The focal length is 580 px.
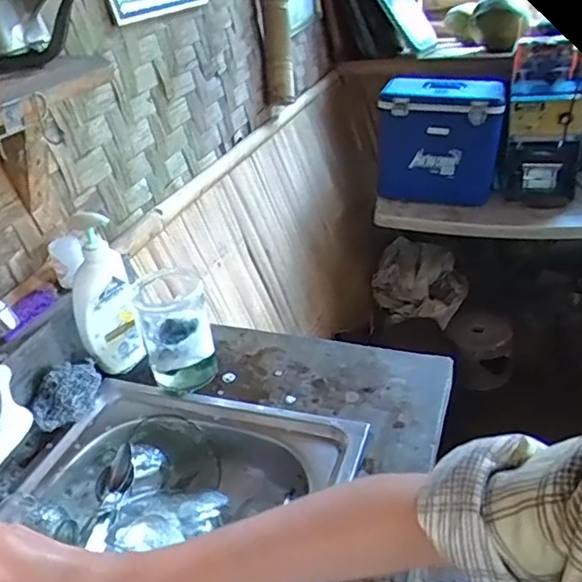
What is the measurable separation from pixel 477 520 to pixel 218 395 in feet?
1.692

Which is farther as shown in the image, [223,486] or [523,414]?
[523,414]

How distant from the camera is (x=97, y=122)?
1029 mm

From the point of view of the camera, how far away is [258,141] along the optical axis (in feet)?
5.101

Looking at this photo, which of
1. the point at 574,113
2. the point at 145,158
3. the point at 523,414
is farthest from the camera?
the point at 523,414

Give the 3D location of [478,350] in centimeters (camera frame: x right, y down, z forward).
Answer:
(63.4, 20.1, 197.8)

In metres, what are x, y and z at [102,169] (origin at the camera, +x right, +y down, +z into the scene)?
(-0.335, -0.216, 1.033)

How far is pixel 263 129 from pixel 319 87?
425 mm

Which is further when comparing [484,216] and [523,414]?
[523,414]

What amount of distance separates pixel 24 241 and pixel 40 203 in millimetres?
66

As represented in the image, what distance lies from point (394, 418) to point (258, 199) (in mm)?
920

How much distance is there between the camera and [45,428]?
76.6cm

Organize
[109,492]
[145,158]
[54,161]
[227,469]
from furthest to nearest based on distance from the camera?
[145,158] > [54,161] > [227,469] > [109,492]

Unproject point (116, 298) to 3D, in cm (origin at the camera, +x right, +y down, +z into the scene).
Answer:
(-25.2, 1.1, 84.3)

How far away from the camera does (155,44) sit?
1177mm

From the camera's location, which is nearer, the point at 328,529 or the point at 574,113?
the point at 328,529

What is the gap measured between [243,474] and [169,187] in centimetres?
66.3

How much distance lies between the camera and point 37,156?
85.4 centimetres

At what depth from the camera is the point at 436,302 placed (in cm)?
205.2

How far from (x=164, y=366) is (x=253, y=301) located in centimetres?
62.0

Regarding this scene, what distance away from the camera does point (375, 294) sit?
211.0cm

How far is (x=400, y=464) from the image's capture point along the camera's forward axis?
2.276ft

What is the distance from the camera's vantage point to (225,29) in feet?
4.827
